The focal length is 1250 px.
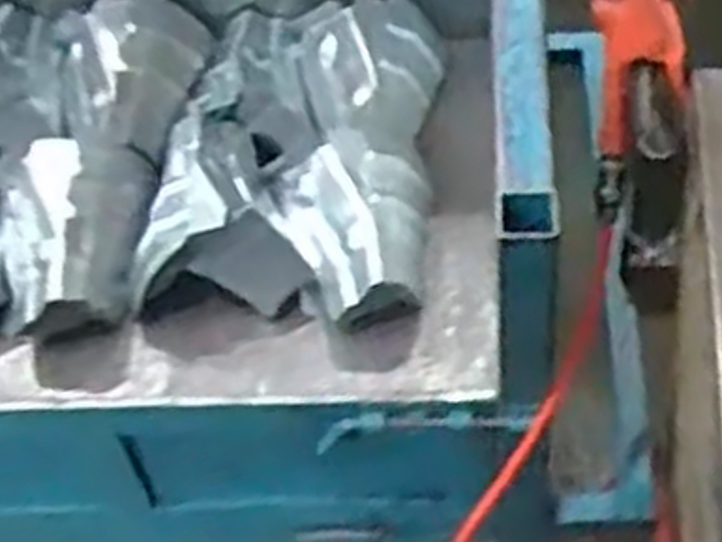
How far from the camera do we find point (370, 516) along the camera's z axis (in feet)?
3.533

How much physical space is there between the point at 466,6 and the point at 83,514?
71.1 centimetres

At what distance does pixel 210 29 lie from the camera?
144.1cm

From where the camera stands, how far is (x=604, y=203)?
902mm

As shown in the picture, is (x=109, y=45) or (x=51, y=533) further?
(x=109, y=45)

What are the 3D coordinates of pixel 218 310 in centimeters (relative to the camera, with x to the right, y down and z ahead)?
(-13.4, 3.7, 122.1)

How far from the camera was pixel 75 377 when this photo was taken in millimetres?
1233

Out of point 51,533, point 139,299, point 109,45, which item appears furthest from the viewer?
point 109,45

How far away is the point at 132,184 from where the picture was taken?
126.5 centimetres

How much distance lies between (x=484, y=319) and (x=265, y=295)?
0.215 meters

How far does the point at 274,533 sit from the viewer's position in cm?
109.1

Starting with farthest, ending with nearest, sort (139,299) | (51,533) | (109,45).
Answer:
(109,45) → (139,299) → (51,533)

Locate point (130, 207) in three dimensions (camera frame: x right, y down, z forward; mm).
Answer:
(-224, -63, 1269)

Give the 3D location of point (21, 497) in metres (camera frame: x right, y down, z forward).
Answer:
(-0.269, 0.182, 1.050)

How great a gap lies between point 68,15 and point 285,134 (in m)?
0.294

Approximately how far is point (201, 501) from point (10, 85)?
0.532 meters

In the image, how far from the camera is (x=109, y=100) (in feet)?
4.418

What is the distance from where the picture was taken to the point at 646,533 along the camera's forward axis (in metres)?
1.070

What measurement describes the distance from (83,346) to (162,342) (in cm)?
7.3

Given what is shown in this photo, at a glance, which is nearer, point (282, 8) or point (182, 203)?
point (182, 203)

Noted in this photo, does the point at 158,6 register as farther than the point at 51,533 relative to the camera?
Yes

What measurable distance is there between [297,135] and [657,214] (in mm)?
554

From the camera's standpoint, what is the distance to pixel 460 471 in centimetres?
102.7
